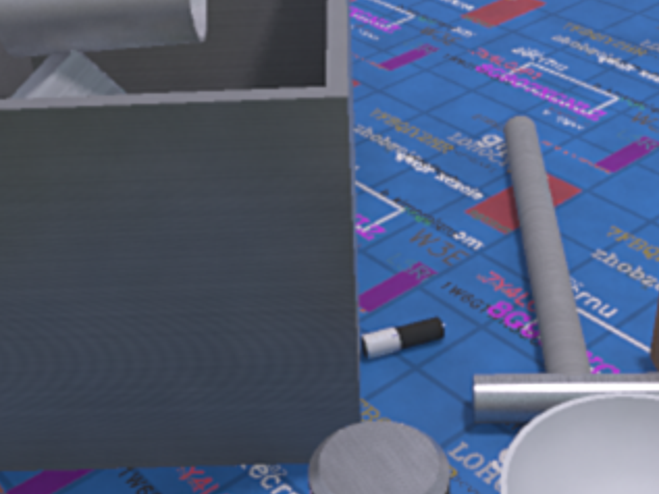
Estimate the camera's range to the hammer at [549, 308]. 65.7 centimeters
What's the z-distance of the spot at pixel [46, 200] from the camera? 49.9 centimeters
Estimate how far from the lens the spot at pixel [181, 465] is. 59.7 centimeters
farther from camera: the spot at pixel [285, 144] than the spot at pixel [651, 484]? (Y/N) N
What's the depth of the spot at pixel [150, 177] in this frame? 49.2 centimeters
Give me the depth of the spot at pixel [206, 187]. 49.5 centimeters
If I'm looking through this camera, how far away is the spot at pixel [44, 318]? 53.8 centimeters
